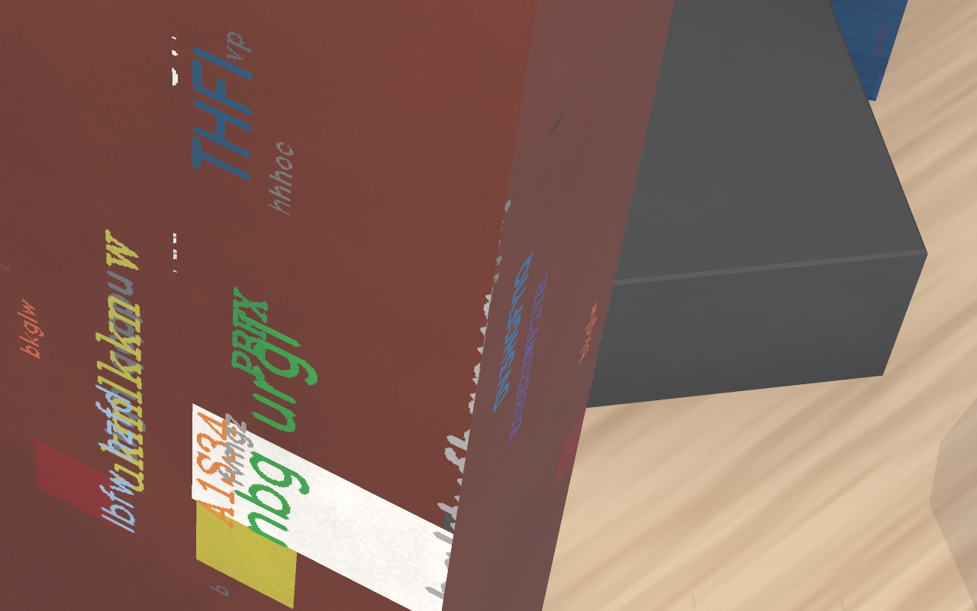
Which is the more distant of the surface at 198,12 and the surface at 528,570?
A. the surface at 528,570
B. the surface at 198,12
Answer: A
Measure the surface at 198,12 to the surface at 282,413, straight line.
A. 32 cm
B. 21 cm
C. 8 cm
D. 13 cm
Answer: C
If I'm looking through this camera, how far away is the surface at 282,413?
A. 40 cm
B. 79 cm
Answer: A
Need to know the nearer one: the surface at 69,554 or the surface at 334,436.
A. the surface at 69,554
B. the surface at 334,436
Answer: B
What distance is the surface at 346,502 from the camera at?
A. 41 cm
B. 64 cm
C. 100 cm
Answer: A
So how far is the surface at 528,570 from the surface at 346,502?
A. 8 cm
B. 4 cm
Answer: A
